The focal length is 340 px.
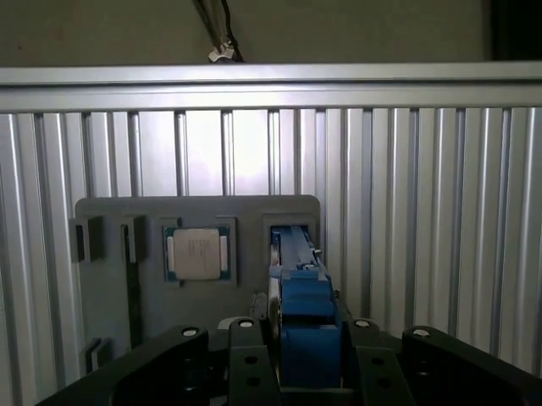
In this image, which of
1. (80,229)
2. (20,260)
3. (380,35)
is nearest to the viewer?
(80,229)

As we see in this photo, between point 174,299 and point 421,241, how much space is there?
0.727 ft

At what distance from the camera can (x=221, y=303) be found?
0.951 ft

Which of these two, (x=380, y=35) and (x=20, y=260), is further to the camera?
(x=380, y=35)

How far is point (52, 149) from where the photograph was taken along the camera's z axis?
28.2 cm

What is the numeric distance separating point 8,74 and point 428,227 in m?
0.379

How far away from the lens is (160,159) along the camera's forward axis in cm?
28.4

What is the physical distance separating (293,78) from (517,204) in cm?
22.5

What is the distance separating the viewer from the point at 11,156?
0.283 metres

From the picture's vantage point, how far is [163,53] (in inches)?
40.17

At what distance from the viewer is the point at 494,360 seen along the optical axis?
0.304 feet

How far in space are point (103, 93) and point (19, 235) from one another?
0.476 feet

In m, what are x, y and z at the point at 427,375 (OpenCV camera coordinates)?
(0.050, 0.054, 0.106)

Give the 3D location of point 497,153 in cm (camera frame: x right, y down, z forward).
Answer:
(19.6, -4.7, 28.8)

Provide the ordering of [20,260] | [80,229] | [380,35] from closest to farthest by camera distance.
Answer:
[80,229] → [20,260] → [380,35]

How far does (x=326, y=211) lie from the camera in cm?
29.0

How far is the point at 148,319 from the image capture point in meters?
0.291

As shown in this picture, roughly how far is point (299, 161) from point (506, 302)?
22.7 cm

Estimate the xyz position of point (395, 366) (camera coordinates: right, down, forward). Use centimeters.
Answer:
(3.3, 4.3, 8.8)

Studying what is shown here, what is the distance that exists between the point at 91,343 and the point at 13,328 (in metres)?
0.080

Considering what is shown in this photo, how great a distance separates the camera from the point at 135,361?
90mm

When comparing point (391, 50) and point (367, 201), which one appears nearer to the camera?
point (367, 201)
